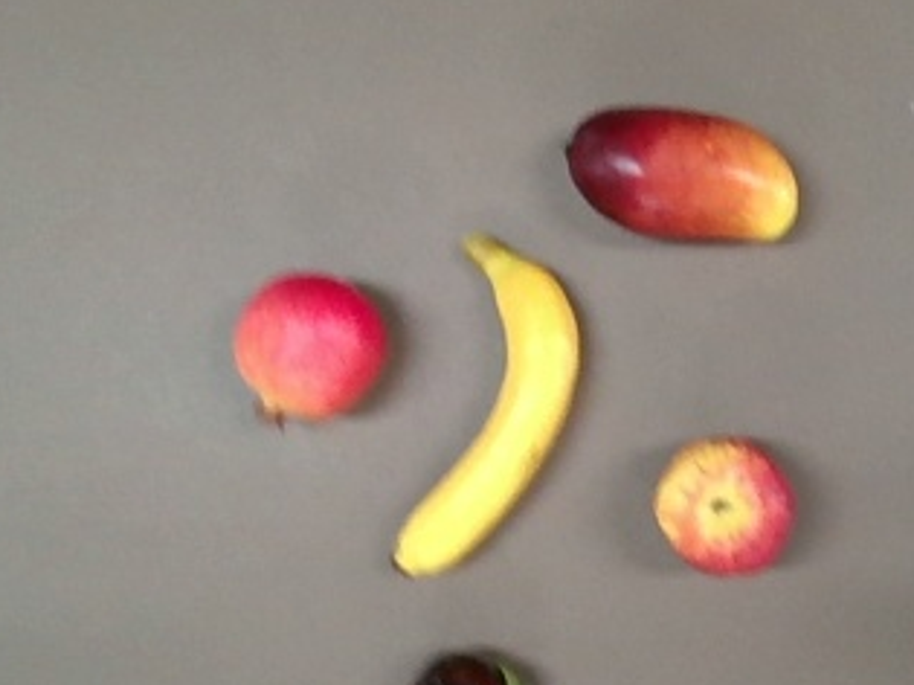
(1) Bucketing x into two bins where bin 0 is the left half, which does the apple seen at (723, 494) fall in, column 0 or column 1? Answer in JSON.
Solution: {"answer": "column 1"}
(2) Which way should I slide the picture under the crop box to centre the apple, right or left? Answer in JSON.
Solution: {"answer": "left"}
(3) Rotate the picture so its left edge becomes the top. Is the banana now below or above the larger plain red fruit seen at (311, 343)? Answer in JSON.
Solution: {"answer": "below"}
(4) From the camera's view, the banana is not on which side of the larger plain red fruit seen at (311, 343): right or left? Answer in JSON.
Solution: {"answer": "left"}
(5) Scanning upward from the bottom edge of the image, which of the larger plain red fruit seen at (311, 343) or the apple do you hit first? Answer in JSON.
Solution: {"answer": "the apple"}
